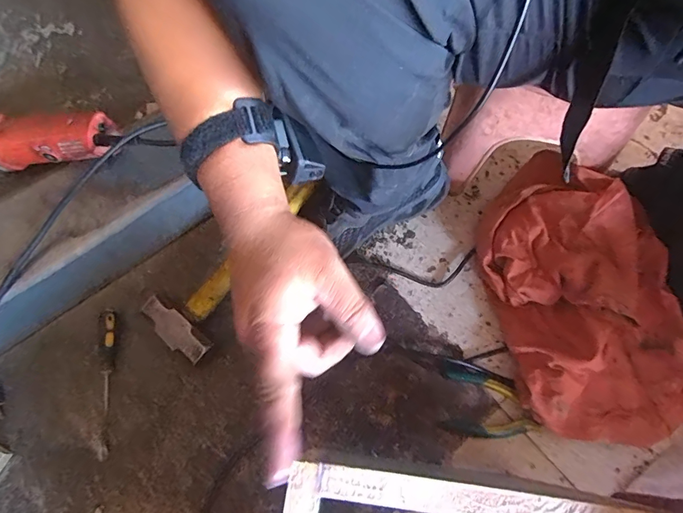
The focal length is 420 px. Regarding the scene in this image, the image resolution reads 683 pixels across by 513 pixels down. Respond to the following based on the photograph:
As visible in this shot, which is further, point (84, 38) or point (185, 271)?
point (84, 38)

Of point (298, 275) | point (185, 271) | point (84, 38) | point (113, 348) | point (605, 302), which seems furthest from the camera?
point (84, 38)

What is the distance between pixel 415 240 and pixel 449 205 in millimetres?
74

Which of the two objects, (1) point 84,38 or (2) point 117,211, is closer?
(2) point 117,211

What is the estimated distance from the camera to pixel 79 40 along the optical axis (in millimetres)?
719

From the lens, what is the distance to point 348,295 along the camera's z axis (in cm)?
26.8

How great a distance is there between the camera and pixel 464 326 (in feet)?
1.766

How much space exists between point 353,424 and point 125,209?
16.06 inches

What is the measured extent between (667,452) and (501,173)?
396mm

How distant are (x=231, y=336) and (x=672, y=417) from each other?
54.4 centimetres

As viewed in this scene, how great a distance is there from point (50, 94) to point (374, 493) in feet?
2.499

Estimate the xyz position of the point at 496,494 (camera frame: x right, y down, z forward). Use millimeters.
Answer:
(93, 142, 249)

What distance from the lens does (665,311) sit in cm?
50.2

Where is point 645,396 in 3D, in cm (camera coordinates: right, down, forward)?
(35.8, 16.5, 49.3)

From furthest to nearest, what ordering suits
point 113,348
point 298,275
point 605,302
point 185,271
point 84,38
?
point 84,38 > point 185,271 > point 113,348 > point 605,302 > point 298,275

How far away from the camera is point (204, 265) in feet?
1.888

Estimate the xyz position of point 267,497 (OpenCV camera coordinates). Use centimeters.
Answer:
(-8.4, 27.3, 47.4)

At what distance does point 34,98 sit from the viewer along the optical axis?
0.668 m

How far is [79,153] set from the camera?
0.558 meters

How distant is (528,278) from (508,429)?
0.178m

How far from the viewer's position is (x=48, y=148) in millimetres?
555

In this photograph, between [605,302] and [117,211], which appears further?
[117,211]

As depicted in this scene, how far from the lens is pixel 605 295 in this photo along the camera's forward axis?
17.95 inches
